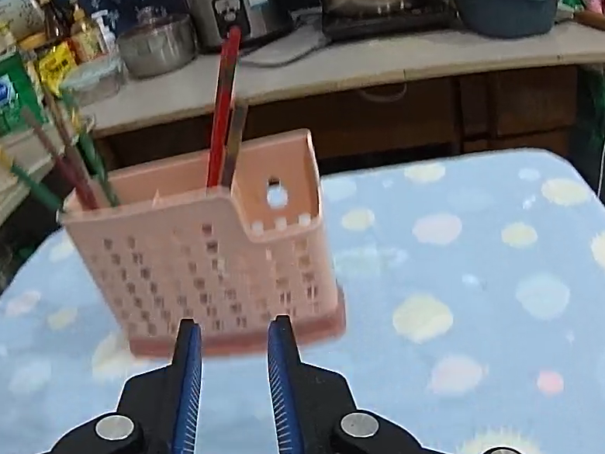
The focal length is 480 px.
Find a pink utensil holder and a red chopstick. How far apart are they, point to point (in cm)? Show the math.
Pink utensil holder: pixel (236, 257), depth ≈ 32.3 cm
Red chopstick: pixel (227, 67), depth ≈ 31.7 cm
Offset in the image plane ≈ 12.8 cm
Depth offset = 32.3 − 31.7 = 0.6 cm
Straight-line distance = √(offset in the image plane² + depth offset²) = √(12.8² + 0.6²) = 12.8 cm
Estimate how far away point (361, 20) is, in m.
0.893
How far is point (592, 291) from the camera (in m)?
0.298
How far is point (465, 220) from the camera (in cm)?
42.3
